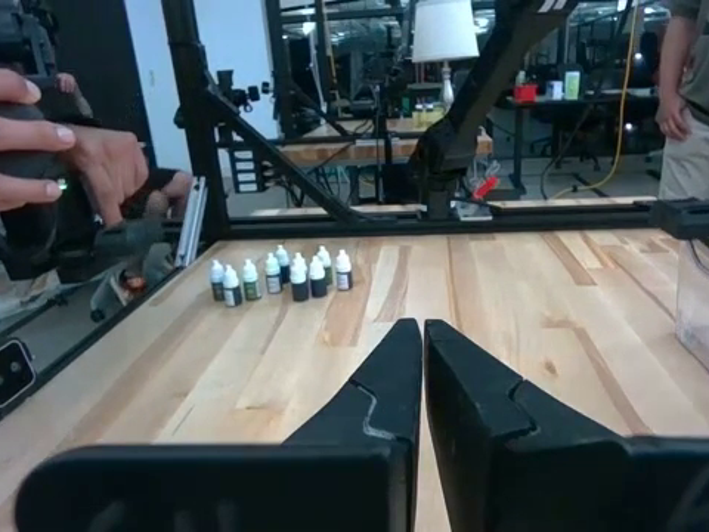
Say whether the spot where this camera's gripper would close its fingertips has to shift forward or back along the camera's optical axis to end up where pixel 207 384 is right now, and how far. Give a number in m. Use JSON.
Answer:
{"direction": "forward", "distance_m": 0.314}

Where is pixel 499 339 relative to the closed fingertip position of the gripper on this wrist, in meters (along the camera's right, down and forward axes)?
(0.122, 0.051, 0.341)

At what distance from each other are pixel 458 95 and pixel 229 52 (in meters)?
2.137

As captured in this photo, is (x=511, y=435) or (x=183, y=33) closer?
(x=511, y=435)

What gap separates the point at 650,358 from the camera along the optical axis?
0.399 m

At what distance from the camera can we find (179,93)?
71.6cm

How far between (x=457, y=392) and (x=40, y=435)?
410 mm

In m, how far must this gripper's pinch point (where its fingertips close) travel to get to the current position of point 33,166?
0.267

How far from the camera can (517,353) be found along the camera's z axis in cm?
42.5

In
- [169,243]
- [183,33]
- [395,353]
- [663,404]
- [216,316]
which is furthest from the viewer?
[169,243]

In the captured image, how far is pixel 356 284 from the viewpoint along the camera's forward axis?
0.599 meters

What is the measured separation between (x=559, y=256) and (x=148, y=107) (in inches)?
119.26

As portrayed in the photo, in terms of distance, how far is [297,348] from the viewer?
18.42 inches

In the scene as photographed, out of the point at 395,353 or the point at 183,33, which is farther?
the point at 183,33

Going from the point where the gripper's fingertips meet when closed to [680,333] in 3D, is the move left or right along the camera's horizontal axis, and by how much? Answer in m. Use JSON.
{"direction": "right", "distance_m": 0.281}

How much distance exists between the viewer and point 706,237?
34.1 centimetres

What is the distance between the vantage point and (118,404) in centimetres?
40.8

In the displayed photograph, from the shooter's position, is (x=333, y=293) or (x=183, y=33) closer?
(x=333, y=293)

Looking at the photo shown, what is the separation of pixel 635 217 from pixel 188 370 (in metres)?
0.666

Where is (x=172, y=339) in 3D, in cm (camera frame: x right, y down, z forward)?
(-18.7, 7.5, 50.5)

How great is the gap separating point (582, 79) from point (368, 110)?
300.7 cm

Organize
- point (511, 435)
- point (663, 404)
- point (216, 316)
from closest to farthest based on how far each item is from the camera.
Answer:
point (511, 435), point (663, 404), point (216, 316)

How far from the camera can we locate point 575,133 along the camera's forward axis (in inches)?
163.45

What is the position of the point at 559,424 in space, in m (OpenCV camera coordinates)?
(0.027, 0.021, 0.061)

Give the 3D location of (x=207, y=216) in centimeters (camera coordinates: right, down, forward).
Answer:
(-23.5, -8.0, 79.0)

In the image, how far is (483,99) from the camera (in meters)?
0.606

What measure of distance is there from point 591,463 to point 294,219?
808mm
